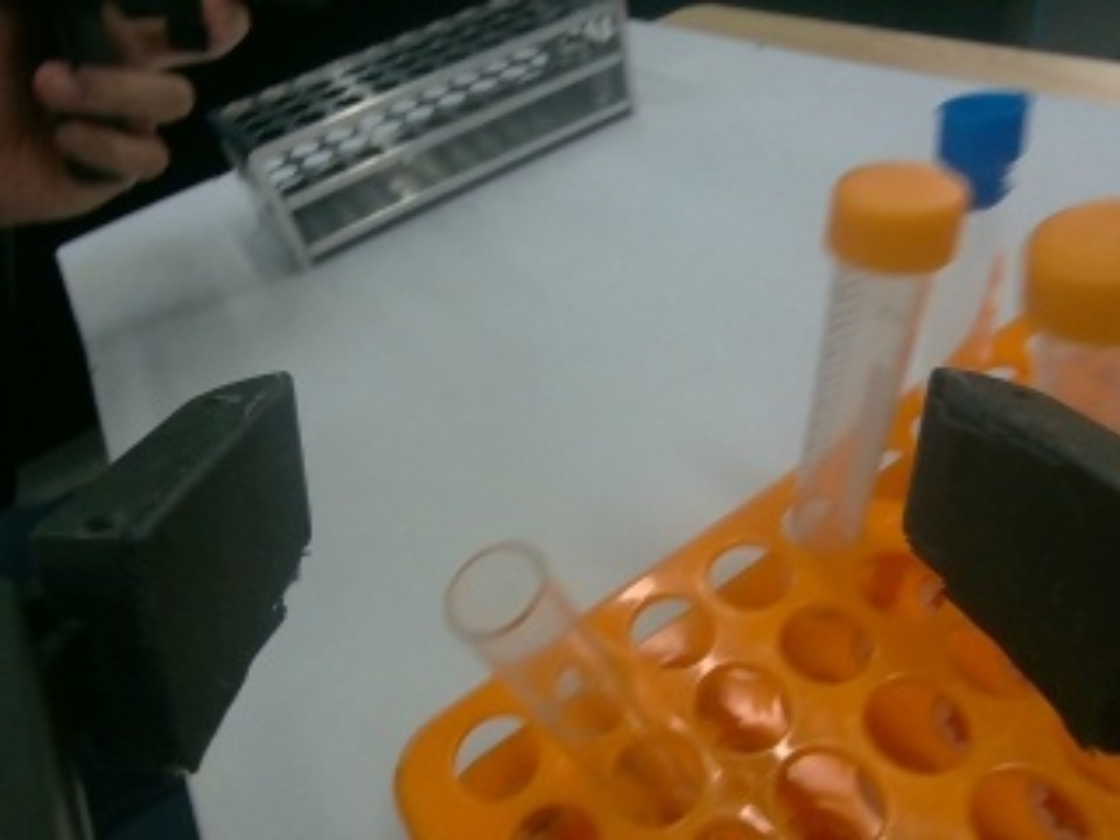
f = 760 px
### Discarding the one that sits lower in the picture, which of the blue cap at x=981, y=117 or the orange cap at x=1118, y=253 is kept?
The blue cap.

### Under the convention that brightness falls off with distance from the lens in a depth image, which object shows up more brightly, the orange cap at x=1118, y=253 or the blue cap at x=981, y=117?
The orange cap.

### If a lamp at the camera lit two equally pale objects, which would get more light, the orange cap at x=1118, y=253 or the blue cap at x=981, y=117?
The orange cap.

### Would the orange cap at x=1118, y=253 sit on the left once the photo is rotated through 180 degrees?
Yes.

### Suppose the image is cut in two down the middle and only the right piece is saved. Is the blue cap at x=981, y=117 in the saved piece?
Yes.

